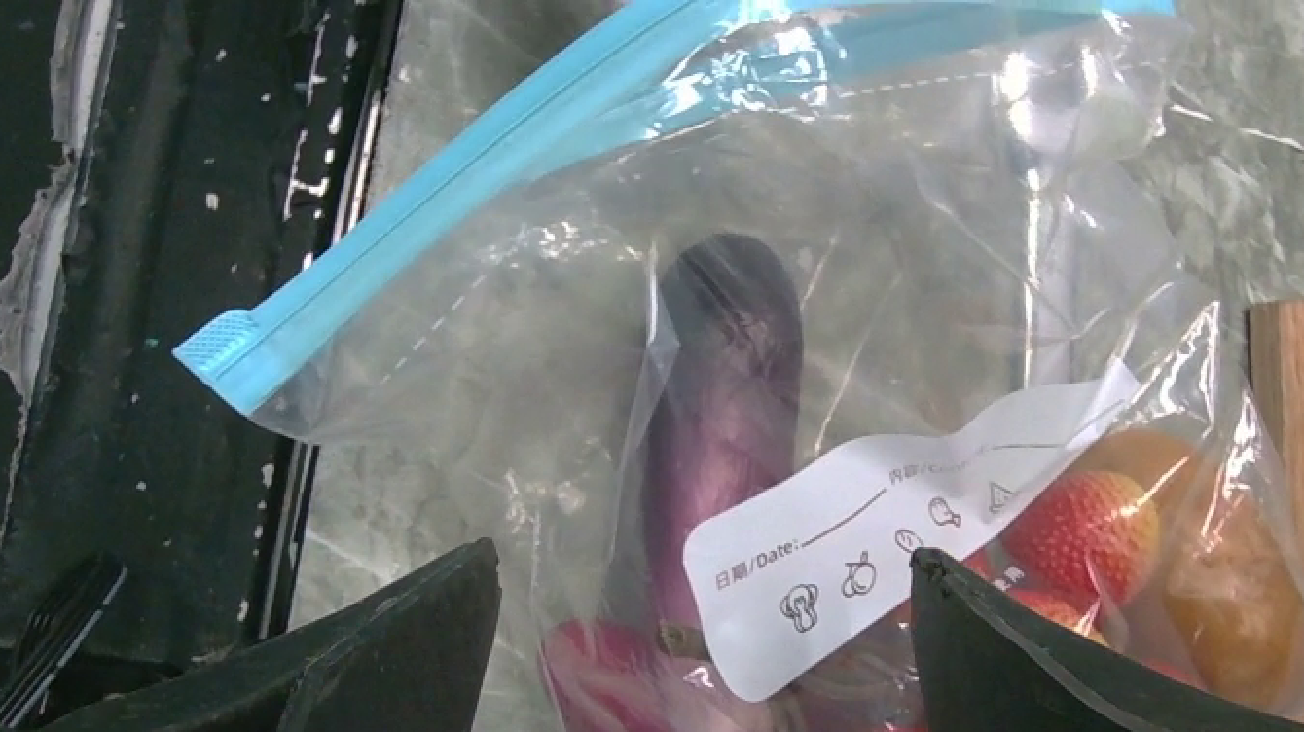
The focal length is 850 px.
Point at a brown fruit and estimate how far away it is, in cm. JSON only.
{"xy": [1232, 602], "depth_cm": 21.3}
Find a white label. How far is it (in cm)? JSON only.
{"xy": [796, 559], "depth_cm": 17.3}
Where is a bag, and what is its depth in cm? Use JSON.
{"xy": [682, 370], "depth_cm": 21.9}
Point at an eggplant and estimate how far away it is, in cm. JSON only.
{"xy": [723, 427], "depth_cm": 21.1}
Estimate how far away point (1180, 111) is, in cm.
30.1
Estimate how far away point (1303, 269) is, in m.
0.31
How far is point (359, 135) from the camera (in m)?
0.24
